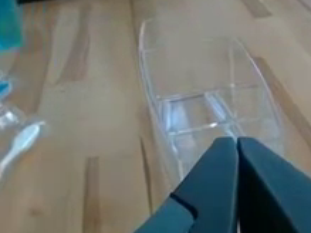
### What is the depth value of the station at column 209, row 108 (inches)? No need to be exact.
16 inches

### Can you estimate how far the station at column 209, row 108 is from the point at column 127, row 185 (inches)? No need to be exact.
4 inches

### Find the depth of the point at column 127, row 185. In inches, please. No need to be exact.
13 inches

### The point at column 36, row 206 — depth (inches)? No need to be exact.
13 inches

